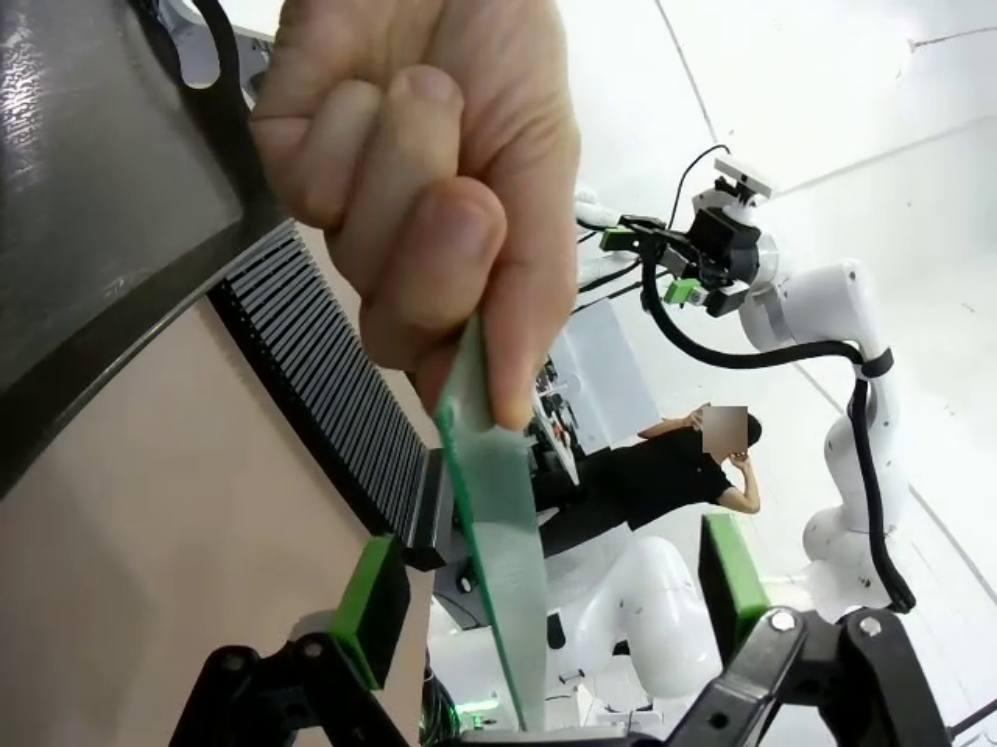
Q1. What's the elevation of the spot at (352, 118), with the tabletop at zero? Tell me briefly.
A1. It's 9.2 inches up.

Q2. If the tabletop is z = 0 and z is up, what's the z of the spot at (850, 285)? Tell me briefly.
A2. Its height is 22.2 inches.

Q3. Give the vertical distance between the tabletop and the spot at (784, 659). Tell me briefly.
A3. Its height is 10.8 inches.

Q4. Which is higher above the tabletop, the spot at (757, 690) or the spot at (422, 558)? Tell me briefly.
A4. The spot at (757, 690) is higher.

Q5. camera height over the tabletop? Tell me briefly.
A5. The camera is at 10.4 inches.

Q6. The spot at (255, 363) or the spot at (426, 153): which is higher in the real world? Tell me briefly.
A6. The spot at (426, 153) is higher.

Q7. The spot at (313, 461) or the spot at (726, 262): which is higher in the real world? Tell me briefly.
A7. The spot at (726, 262) is higher.

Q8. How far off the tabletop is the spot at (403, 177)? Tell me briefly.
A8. Its height is 9.4 inches.

